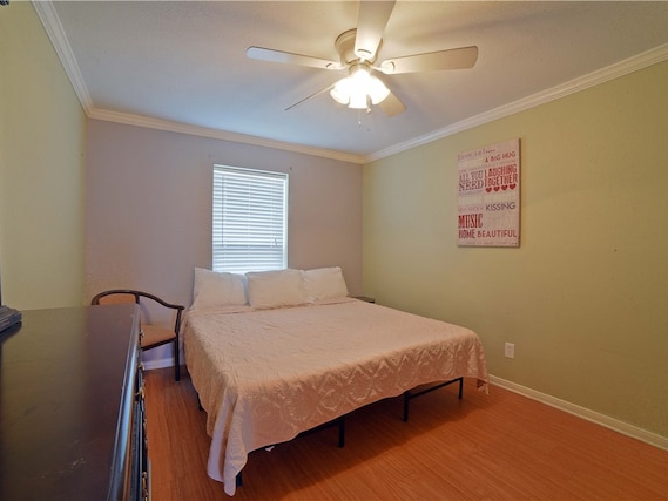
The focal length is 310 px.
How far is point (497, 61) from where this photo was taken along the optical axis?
1.98 metres

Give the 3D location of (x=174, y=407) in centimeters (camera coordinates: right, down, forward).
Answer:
(-120, 118, 231)

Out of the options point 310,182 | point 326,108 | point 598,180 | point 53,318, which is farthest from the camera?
point 310,182

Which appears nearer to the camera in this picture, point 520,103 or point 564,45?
point 564,45

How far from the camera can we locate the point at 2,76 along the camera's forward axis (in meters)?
1.09

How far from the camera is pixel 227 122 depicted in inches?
115

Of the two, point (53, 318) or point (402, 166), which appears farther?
point (402, 166)

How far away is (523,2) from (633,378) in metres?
2.31

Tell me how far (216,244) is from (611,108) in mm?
3415

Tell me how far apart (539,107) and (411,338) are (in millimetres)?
2042

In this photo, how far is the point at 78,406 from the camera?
1.55ft

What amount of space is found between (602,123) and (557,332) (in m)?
1.50

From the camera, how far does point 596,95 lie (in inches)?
86.0

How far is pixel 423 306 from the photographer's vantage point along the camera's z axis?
340 cm

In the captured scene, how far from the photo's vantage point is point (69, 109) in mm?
2053

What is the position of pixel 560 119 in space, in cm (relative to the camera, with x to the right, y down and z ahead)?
(168, -98, 236)

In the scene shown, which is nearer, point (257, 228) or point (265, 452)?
point (265, 452)

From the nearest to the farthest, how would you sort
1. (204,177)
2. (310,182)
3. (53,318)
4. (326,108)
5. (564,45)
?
(53,318), (564,45), (326,108), (204,177), (310,182)

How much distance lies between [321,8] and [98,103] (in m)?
2.15

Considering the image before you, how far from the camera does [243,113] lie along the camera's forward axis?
2.71 m

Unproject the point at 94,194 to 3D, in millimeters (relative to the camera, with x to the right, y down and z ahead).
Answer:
(-2098, -494, 2681)

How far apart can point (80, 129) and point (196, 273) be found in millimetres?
1487

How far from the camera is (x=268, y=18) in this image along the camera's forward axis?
158 centimetres
